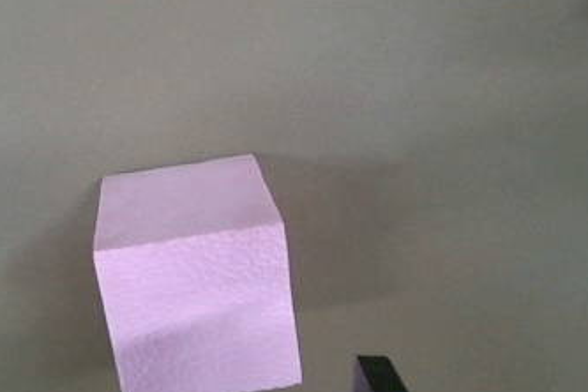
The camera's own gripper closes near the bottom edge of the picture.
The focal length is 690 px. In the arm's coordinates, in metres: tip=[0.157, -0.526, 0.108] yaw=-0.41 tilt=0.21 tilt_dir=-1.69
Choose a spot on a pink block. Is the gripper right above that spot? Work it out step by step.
Pink block: pixel (188, 244)
Spot straight below the gripper: (152, 291)
Gap right in the picture ≈ 0.012 m
Gap up in the picture ≈ 0.016 m
Picture right, in the arm's axes = (cos(yaw), sin(yaw)) = (cos(-0.41), sin(-0.41)) = (0.917, -0.399)
Picture up, in the arm's axes = (-sin(yaw), cos(yaw)) = (0.399, 0.917)
Move = gap right × picture right + gap up × picture up = 0.012 × (0.917, -0.399) + 0.016 × (0.399, 0.917) = (0.017, 0.010) m
Target = tip + move = (0.157, -0.526) + (0.017, 0.010) = (0.174, -0.516) m
Length of the move = √(0.017² + 0.010²) = 0.01972 m
Lined up (within 0.02 m)? 0.01972 < 0.02, so yes
